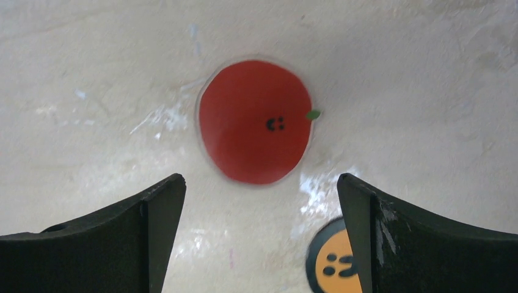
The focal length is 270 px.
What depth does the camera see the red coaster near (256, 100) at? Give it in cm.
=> 17.7
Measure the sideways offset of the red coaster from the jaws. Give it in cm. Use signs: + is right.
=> -0.4
